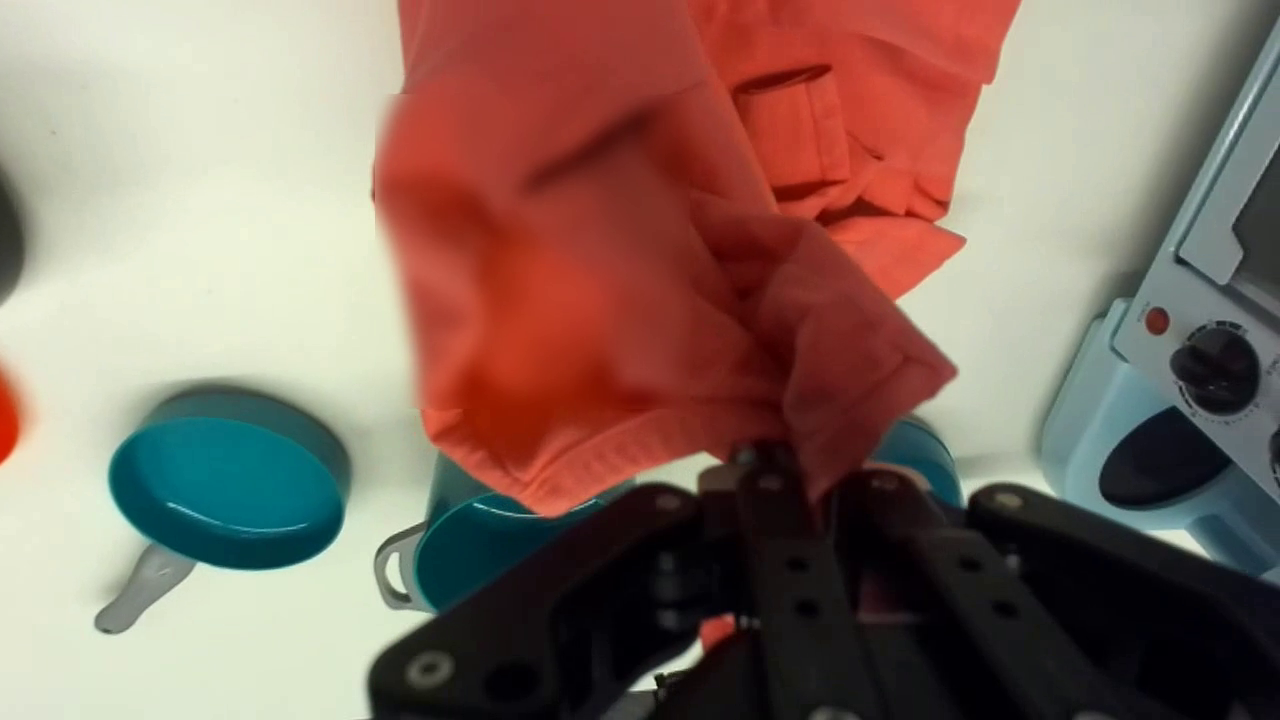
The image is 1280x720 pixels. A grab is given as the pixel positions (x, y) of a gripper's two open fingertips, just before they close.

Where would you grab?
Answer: [[235, 473], [371, 453]]

